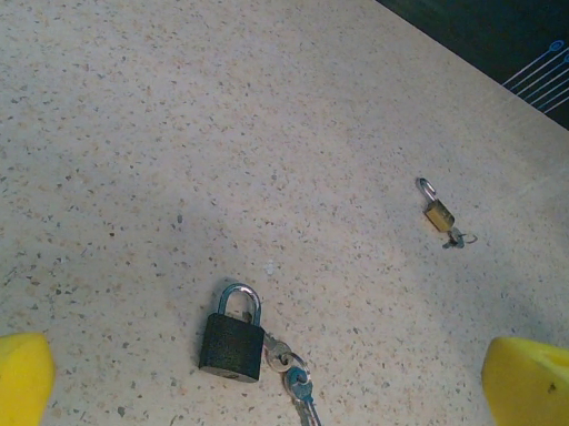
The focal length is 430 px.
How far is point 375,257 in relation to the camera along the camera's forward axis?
33.3 cm

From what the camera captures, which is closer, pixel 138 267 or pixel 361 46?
pixel 138 267

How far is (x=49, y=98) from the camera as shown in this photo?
237 millimetres

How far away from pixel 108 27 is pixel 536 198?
528mm

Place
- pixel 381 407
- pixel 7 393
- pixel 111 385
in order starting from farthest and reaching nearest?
pixel 381 407, pixel 111 385, pixel 7 393

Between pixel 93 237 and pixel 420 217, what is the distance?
0.280 meters

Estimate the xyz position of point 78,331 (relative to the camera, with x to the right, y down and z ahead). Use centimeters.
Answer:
(-9.5, 5.4, 19.4)

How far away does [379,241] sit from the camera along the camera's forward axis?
34.6cm

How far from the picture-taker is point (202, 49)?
329 millimetres

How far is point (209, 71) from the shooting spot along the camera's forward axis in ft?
1.058

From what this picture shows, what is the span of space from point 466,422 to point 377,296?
0.105 metres

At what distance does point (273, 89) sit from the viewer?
0.357m

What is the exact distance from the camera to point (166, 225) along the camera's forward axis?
0.800 ft

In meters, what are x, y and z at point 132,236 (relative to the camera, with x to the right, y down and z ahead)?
(-0.082, 0.013, 0.230)

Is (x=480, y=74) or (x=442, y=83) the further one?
(x=480, y=74)

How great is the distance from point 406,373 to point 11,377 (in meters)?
0.268

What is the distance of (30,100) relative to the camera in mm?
230

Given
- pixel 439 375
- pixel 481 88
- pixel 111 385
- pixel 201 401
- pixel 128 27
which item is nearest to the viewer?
pixel 111 385

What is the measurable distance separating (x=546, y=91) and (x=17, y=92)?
747 millimetres

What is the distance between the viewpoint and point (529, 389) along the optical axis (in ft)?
0.271

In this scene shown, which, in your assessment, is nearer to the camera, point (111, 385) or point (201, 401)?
point (111, 385)

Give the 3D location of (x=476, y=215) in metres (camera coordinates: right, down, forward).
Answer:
(0.195, 0.003, 0.451)

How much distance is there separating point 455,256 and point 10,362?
14.82 inches
